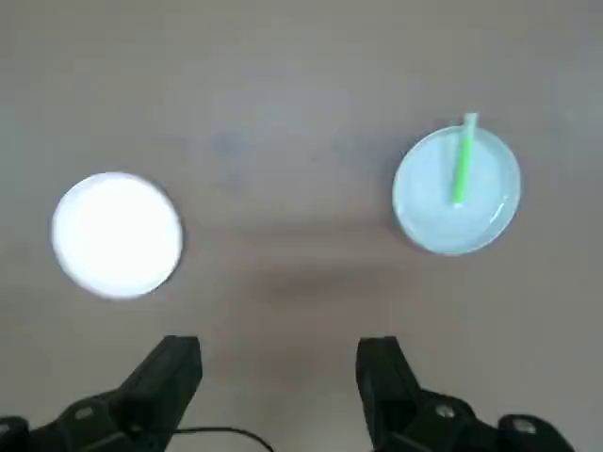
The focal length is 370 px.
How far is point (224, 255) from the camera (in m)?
0.558
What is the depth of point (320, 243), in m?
0.558
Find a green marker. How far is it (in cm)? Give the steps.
Position in the image: (462, 176)
Endpoints: (457, 205), (471, 113)
Apparent size = sqrt((471 - 457)**2 + (205 - 113)**2) = 93 px
Physical size ~ 13.1 cm
Distance = focal length * physical size / apparent size = 370 * 13.1 / 93 = 52.1 cm
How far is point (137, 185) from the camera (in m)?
0.532
